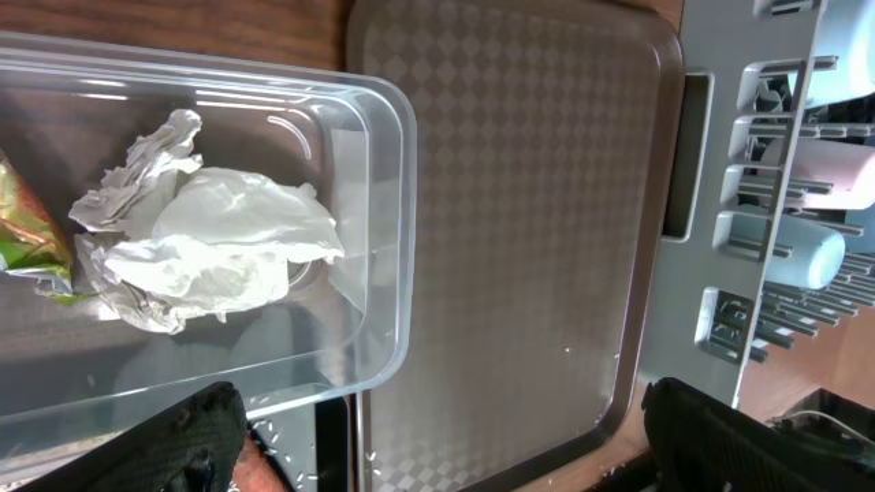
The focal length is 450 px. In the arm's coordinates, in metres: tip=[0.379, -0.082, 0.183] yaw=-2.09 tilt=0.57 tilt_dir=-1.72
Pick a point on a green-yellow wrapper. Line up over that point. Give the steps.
Green-yellow wrapper: pixel (34, 252)
Going straight down, the gripper lands at: (292, 255)
Error right in the image ≈ -0.092 m
Error up in the image ≈ 0.011 m
Image right, in the arm's axes = (cos(yaw), sin(yaw)) = (cos(-2.09), sin(-2.09)) = (-0.496, -0.868)
Image up, in the arm's axes = (-sin(yaw), cos(yaw)) = (0.868, -0.496)
Move = error right × image right + error up × image up = -0.092 × (-0.496, -0.868) + 0.011 × (0.868, -0.496) = (0.055, 0.074) m
New position = tip + move = (0.379, -0.082) + (0.055, 0.074) = (0.434, -0.008) m
Distance to move = √(0.055² + 0.074²) = 0.092 m
Lined up before the move (within 0.02 m)? 0.092 ≥ 0.02, so no
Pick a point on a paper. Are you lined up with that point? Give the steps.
Paper: pixel (186, 252)
Going straight down, the gripper lands at: (292, 255)
Error right in the image ≈ -0.042 m
Error up in the image ≈ 0.008 m
Image right, in the arm's axes = (cos(yaw), sin(yaw)) = (cos(-2.09), sin(-2.09)) = (-0.496, -0.868)
Image up, in the arm's axes = (-sin(yaw), cos(yaw)) = (0.868, -0.496)
Move = error right × image right + error up × image up = -0.042 × (-0.496, -0.868) + 0.008 × (0.868, -0.496) = (0.028, 0.032) m
New position = tip + move = (0.379, -0.082) + (0.028, 0.032) = (0.407, -0.050) m
Distance to move = √(0.028² + 0.032²) = 0.043 m
Lined up (within 0.02 m)? 0.043 ≥ 0.02, so no
